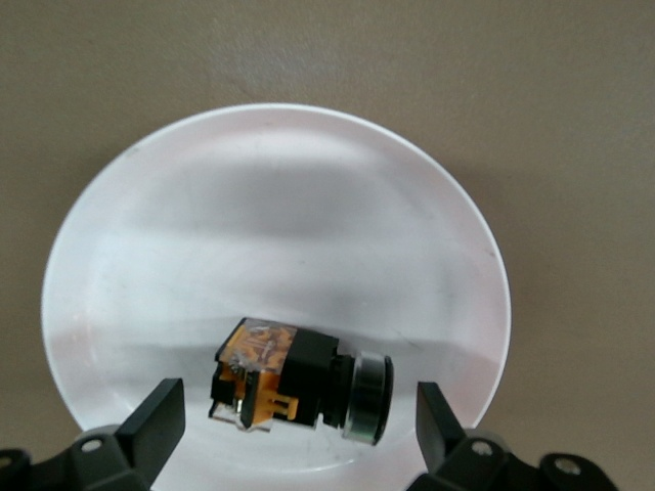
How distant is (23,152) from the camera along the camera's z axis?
0.496 ft

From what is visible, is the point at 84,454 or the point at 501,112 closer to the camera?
the point at 84,454

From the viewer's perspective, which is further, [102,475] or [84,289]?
[84,289]

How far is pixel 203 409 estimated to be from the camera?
0.18m

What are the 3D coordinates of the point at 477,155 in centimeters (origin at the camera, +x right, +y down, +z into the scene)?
(5.9, -3.7, 15.8)

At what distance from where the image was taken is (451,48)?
14.7 cm

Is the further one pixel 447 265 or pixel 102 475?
pixel 447 265

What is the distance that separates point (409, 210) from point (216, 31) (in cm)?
9.8

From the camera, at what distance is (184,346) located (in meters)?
0.17

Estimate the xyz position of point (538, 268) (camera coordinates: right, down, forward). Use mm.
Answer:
(91, 9, 172)

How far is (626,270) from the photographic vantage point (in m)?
0.17

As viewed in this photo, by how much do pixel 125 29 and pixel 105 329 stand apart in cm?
11.7

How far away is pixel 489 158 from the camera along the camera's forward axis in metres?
0.16

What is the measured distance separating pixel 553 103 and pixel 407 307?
10.0cm

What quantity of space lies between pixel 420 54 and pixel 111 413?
0.635 feet

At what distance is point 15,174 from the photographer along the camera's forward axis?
15.3 centimetres

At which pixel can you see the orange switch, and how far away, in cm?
(296, 384), 14.3 cm

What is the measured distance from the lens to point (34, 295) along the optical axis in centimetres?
16.7
